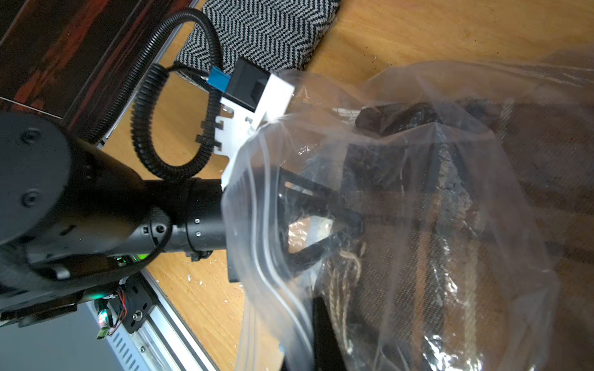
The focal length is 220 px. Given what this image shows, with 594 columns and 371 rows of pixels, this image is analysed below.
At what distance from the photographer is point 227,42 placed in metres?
0.371

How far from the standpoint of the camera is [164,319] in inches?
14.65

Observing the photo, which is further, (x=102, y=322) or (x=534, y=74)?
(x=102, y=322)

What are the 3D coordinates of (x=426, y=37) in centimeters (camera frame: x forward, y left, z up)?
(31.6, -19.0, 20.2)

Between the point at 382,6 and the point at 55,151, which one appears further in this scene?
the point at 382,6

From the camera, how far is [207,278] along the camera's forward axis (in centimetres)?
36.4

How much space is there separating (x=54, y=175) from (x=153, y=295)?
366mm

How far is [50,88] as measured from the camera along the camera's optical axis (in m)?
0.434

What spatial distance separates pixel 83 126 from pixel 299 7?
532 mm

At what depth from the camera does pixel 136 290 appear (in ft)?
1.286

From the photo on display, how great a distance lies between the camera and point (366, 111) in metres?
0.287

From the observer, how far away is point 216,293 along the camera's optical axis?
0.355 m

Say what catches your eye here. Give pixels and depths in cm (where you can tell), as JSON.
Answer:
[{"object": "folded black-and-white herringbone scarf", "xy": [269, 29], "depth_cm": 35.3}, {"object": "brown woven scarf", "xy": [428, 297]}]

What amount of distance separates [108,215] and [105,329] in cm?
39.5

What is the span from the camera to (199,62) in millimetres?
381

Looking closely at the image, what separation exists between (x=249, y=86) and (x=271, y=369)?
0.342 meters

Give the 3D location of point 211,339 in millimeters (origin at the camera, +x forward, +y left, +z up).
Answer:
(346, 134, -225)

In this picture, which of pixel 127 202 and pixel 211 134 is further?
pixel 211 134
